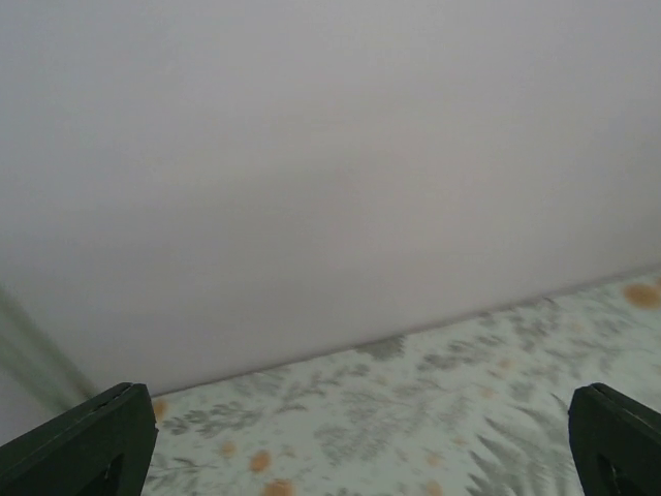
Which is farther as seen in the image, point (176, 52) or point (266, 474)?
point (266, 474)

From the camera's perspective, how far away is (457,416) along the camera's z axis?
43.1 cm

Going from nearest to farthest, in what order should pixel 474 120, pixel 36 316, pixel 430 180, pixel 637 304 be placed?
pixel 474 120 → pixel 430 180 → pixel 36 316 → pixel 637 304

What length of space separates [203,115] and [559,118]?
29.1 cm

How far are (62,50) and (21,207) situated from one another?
13.0 cm

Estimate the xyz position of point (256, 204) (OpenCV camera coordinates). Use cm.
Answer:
(-6.2, -3.7, 38.1)

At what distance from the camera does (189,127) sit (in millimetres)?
329

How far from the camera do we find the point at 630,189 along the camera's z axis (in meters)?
0.44

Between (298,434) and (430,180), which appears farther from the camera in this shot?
(298,434)

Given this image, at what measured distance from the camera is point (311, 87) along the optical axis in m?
0.32

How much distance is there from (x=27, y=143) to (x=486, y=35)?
1.093 feet

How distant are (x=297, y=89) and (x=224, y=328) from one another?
261 mm

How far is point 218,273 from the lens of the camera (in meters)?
0.42

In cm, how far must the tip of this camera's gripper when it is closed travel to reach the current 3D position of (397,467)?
35.7

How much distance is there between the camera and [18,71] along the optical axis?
0.29 m

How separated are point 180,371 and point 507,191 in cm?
39.3

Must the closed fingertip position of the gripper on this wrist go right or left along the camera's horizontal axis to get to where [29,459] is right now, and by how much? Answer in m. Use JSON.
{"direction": "left", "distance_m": 0.049}

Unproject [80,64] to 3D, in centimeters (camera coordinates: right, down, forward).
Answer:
(-15.9, -11.7, 29.1)

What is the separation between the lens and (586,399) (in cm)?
8.5

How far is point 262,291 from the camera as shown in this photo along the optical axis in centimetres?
44.7

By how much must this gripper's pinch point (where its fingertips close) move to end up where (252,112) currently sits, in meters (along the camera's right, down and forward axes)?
(-0.063, -0.133, 0.233)

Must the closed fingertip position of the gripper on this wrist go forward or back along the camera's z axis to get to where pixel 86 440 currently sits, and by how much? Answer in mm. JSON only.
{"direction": "back", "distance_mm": 19}

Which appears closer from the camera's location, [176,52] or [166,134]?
[176,52]

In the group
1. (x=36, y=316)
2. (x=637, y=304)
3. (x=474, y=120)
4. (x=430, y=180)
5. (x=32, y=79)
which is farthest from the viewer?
(x=637, y=304)

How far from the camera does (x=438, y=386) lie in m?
0.46

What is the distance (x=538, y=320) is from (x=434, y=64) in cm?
32.2

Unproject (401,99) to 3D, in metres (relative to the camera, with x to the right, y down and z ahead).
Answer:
(0.055, -0.114, 0.340)
